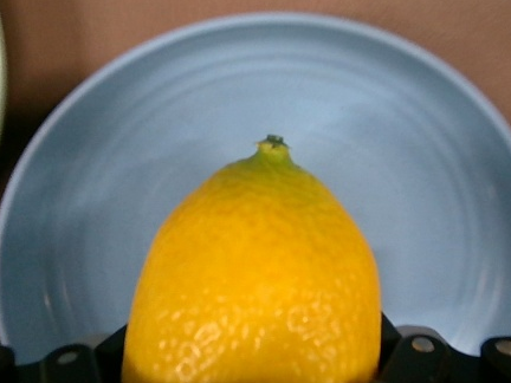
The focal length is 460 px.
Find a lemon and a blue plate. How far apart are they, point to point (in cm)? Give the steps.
Lemon: at (254, 311), depth ≈ 8.5 cm
Blue plate: at (424, 161), depth ≈ 16.7 cm
Offset in the image plane ≈ 5.9 cm
Depth offset = 16.7 − 8.5 = 8.2 cm
Straight-line distance = √(offset in the image plane² + depth offset²) = √(5.9² + 8.2²) = 10.1 cm
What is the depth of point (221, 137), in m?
0.16
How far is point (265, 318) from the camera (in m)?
0.09
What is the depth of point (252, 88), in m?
0.16
